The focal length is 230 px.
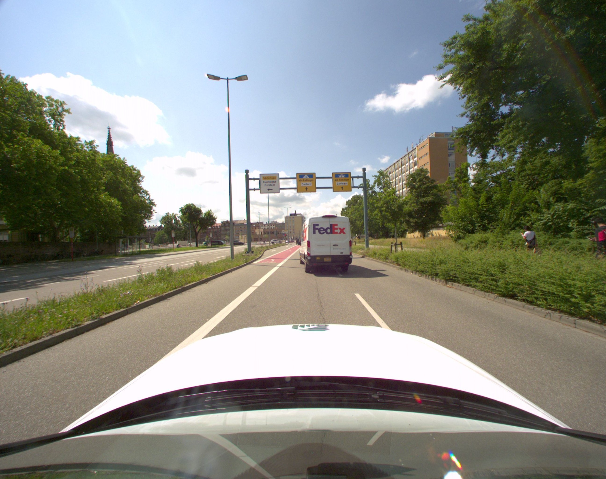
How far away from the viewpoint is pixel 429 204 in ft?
112

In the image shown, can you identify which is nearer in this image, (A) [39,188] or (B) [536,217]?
(B) [536,217]

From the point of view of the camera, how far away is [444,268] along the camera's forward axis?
23.6 feet

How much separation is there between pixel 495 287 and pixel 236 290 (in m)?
6.73

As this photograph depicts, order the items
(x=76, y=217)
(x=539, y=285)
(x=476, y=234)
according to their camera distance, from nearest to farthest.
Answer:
(x=539, y=285), (x=476, y=234), (x=76, y=217)

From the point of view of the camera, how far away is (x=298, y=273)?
10031 millimetres

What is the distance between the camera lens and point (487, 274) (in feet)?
18.6

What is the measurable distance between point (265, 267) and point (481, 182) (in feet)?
73.0

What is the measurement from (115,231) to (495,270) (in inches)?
2352

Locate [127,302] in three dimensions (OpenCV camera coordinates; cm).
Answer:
(-390, 137, 492)

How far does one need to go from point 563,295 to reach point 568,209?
29.8 feet

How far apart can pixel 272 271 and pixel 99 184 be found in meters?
28.5

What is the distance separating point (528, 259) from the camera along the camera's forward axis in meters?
5.21

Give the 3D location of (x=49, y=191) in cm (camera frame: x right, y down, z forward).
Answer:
(-2189, -390, 1930)

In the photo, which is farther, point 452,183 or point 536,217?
point 452,183

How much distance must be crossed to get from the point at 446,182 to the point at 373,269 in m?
29.6

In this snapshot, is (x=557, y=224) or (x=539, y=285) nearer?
(x=539, y=285)

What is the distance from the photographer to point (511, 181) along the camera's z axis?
76.9 ft

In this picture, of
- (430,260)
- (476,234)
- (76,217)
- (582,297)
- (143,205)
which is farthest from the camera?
(143,205)

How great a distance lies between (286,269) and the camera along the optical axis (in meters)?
11.9

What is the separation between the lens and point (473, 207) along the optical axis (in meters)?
19.6

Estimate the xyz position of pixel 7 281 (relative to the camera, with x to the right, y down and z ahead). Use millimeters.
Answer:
(-16989, 2451, 12860)

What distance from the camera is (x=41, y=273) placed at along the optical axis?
622 inches
